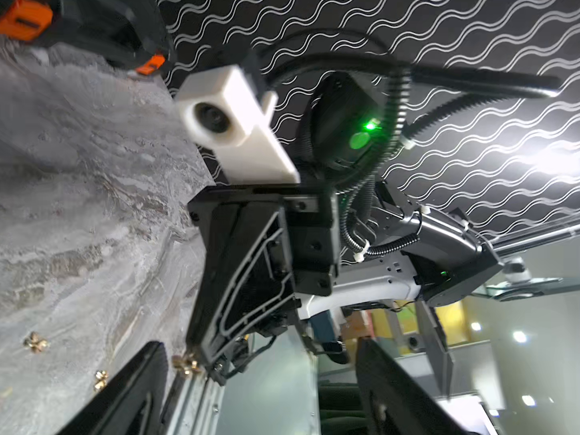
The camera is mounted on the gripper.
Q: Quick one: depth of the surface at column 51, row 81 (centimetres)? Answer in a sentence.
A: The scene depth at the surface at column 51, row 81 is 28.8 centimetres.
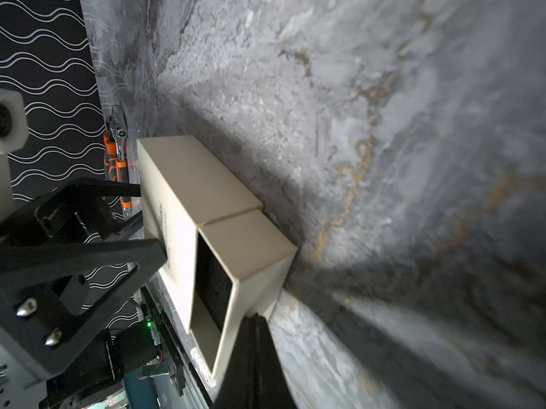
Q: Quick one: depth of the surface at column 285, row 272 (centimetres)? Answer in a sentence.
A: The scene depth at the surface at column 285, row 272 is 10.1 centimetres.
